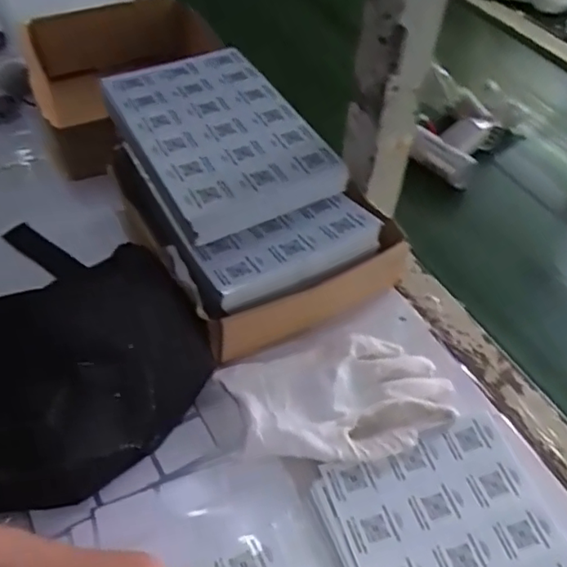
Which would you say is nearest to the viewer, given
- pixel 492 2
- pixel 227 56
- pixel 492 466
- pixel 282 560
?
pixel 282 560

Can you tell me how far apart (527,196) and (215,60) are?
49.7 cm

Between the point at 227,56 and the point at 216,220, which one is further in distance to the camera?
the point at 227,56

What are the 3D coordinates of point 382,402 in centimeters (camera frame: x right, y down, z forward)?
(7.3, 8.8, 43.8)

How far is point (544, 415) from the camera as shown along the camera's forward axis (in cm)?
45.1

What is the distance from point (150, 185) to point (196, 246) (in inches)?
3.15

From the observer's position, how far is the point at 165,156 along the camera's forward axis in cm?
46.6

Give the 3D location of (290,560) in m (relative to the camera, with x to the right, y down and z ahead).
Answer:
(0.004, 0.173, 0.371)

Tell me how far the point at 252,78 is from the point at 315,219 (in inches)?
6.93

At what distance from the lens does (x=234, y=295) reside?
1.357ft

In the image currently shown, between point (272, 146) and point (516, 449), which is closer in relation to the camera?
point (516, 449)

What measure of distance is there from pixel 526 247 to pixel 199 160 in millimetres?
649

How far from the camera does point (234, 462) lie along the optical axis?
412 millimetres

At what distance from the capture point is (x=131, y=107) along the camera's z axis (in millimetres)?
512

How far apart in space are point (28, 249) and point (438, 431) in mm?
377

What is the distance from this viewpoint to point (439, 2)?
15.66 inches

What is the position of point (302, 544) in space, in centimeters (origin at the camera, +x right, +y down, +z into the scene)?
(1.2, 16.5, 37.5)

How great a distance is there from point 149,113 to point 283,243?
171mm

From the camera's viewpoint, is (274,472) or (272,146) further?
(272,146)

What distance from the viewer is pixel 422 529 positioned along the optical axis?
38.1 cm

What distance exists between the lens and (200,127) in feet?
1.587

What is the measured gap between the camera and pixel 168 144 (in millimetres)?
473

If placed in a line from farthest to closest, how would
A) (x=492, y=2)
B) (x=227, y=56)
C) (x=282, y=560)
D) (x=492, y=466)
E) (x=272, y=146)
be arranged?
(x=492, y=2) → (x=227, y=56) → (x=272, y=146) → (x=492, y=466) → (x=282, y=560)
